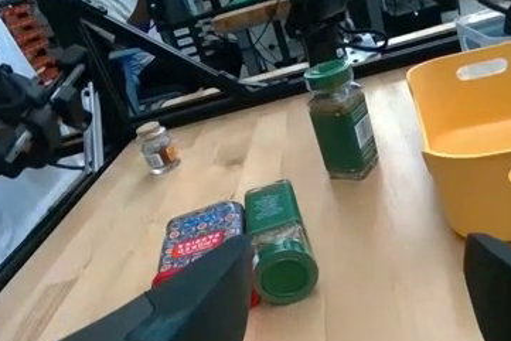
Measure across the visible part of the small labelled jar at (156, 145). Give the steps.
Physical size ≈ 6.9 cm
Edge pixels: (145, 123), (168, 170)
Apparent size = √((168 - 145)² + (170 - 123)²) = 52 px
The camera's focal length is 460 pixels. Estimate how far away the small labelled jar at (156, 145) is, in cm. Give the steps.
Distance = focal length × physical size / apparent size = 460 × 6.9 / 52 = 61.0 cm
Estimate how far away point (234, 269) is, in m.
0.09
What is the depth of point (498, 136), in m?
0.44
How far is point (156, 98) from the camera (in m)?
0.81
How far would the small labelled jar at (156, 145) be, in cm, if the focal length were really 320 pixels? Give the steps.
Distance = focal length × physical size / apparent size = 320 × 6.9 / 52 = 42.5 cm
